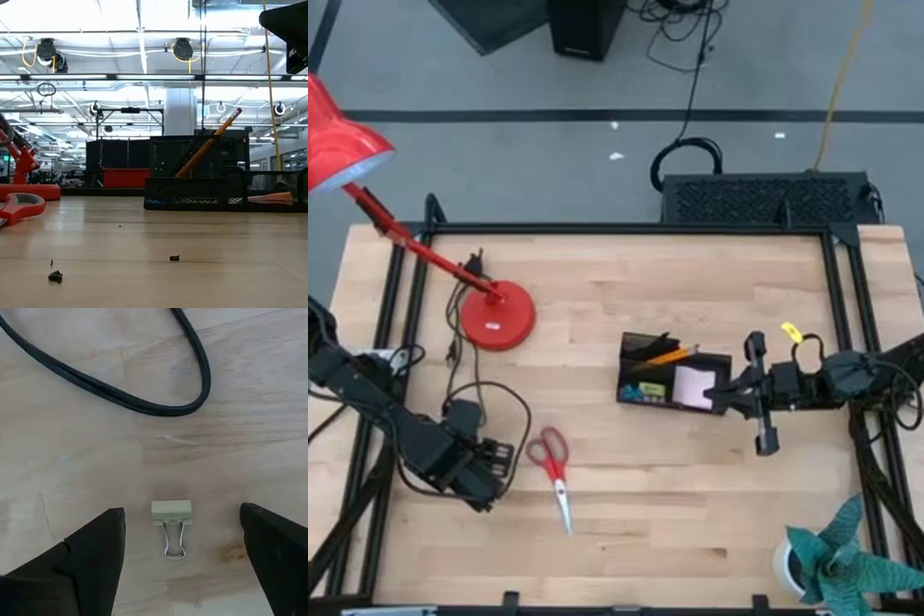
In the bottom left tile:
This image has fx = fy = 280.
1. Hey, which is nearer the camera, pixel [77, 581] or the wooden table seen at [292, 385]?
Pixel [77, 581]
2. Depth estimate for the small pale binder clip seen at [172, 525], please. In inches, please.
4 in
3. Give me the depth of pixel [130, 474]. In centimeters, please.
11 cm
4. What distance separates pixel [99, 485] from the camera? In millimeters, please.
116 mm
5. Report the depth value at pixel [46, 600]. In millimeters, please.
47 mm
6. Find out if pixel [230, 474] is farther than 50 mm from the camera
Yep
